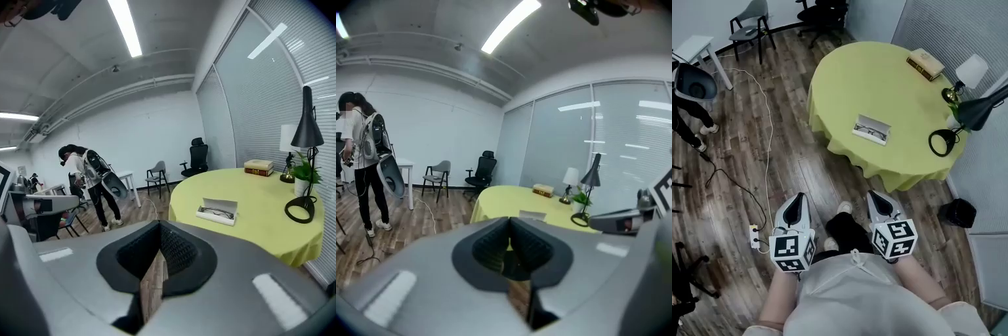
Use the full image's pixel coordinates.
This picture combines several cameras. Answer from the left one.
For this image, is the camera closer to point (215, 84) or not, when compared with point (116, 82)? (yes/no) Yes.
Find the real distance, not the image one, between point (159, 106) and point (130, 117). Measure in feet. 3.0
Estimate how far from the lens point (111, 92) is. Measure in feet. 6.4
